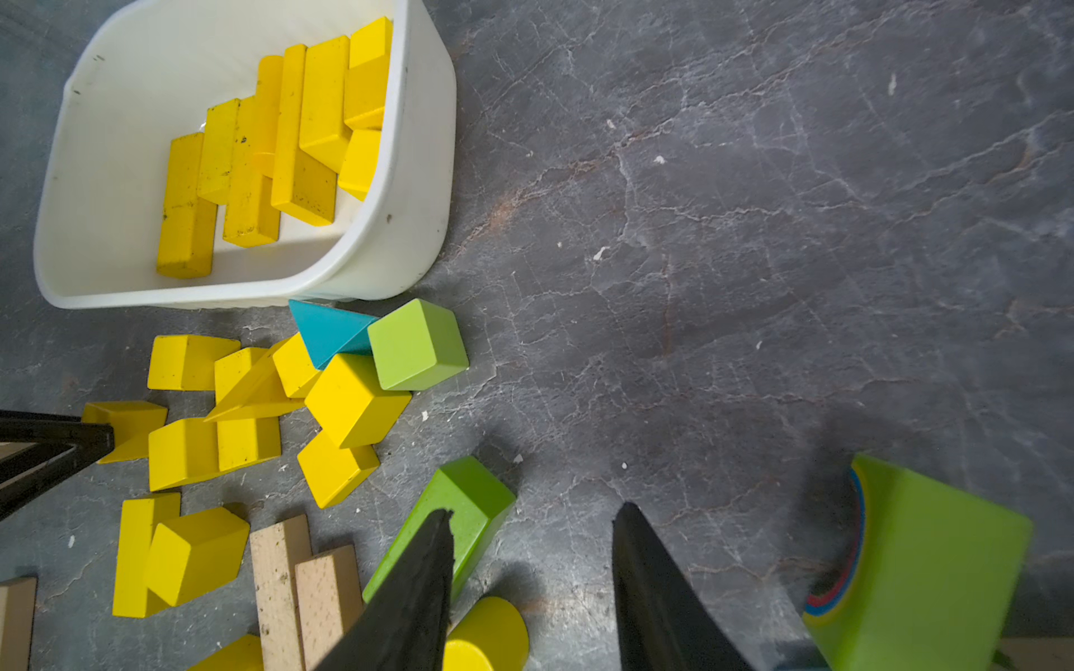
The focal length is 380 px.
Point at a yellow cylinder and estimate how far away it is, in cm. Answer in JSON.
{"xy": [490, 639], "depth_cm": 14.2}
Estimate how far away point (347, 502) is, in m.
0.198
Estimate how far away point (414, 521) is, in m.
0.151
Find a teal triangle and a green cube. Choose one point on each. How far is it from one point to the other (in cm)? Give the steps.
Teal triangle: pixel (330, 327), depth ≈ 18.0 cm
Green cube: pixel (419, 353), depth ≈ 16.1 cm
Gap across the image ≈ 4.9 cm
Depth gap = 18.0 − 16.1 = 1.9 cm
Distance = √(gap across the image² + depth gap²) = √(4.9² + 1.9²) = 5.3 cm
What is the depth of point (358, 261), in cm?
14.7
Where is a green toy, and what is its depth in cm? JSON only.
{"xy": [915, 604], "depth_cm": 10.0}
